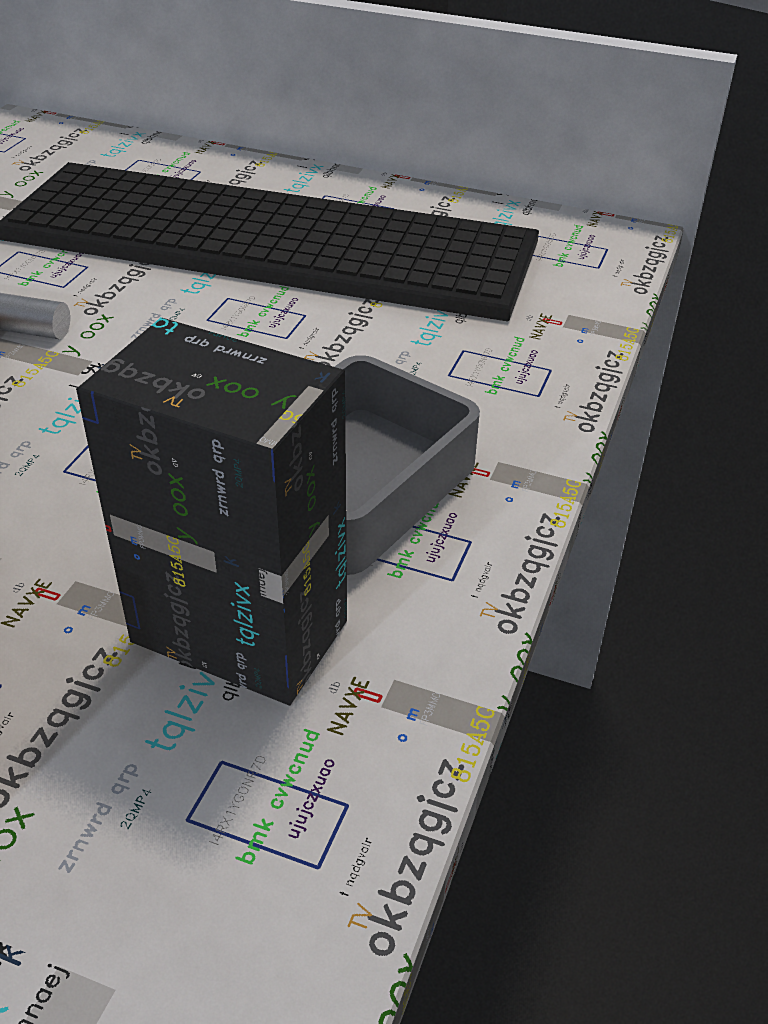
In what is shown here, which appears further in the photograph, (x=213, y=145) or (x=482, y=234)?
(x=213, y=145)

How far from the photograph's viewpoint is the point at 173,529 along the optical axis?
49.3cm

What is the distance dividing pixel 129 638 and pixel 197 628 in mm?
55

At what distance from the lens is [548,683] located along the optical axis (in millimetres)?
1359

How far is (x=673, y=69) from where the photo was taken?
0.856 metres

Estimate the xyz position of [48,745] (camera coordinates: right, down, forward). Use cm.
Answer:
(-16.3, 11.4, 52.3)

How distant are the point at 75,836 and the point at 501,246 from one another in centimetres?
57.6

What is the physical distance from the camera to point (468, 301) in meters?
0.812

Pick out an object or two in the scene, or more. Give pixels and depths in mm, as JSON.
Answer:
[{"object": "keyboard", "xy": [279, 239], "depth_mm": 876}]

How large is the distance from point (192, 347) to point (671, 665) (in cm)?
104.4

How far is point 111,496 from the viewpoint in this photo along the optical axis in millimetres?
498

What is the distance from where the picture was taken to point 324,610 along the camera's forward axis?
546 mm

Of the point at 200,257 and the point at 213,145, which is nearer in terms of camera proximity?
the point at 200,257

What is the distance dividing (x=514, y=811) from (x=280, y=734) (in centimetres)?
75.5

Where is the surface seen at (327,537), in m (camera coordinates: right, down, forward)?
(-0.027, 0.012, 0.518)

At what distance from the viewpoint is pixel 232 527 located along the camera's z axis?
0.473 metres

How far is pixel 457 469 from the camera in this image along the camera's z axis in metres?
0.662

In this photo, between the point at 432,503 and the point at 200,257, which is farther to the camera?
the point at 200,257
